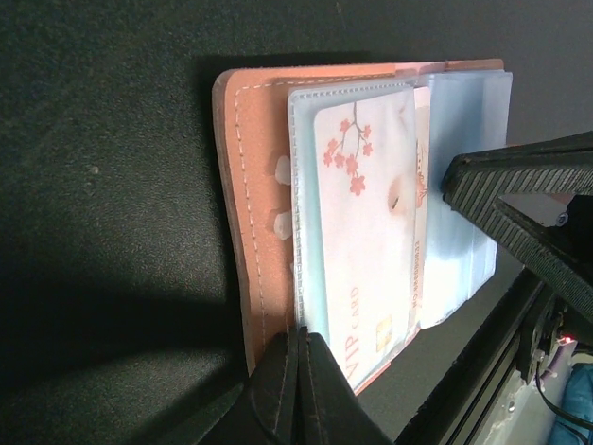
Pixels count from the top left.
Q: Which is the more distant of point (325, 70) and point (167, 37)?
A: The more distant is point (325, 70).
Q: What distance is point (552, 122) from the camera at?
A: Its depth is about 26.6 cm.
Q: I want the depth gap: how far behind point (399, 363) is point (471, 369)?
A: 9.3 cm farther.
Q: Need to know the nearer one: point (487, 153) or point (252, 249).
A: Point (252, 249) is closer to the camera.
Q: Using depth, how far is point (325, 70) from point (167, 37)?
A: Looks like 3.7 cm.
